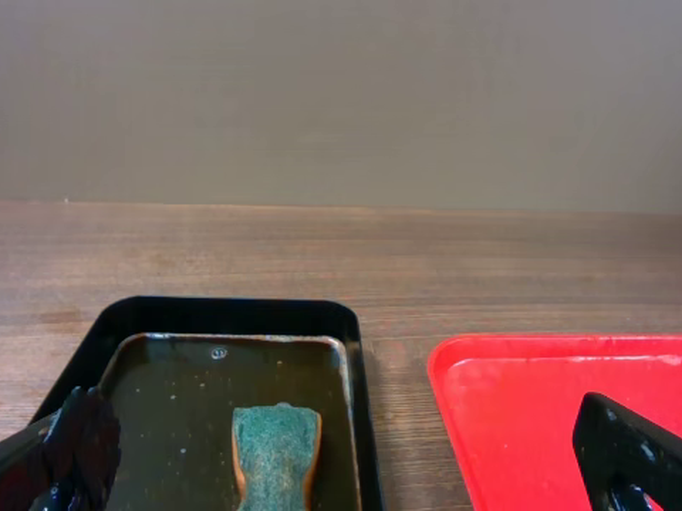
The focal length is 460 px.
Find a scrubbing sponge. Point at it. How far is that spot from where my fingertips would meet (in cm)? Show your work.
Where the fingertips would meet: at (341, 419), depth ≈ 9.5 cm
Scrubbing sponge: at (274, 430), depth ≈ 26.0 cm
Forward = object depth − fingertip depth = 26.0 − 9.5 = 16.5 cm
Right of the fingertips ≈ -4.0 cm
Down from the fingertips ≈ 6.5 cm
Total distance = √(forward² + right² + down²) = √(16.5² + (-4.0)² + 6.5²) = 18.2 cm
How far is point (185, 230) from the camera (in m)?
0.54
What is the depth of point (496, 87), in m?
0.58
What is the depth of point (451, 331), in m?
0.41
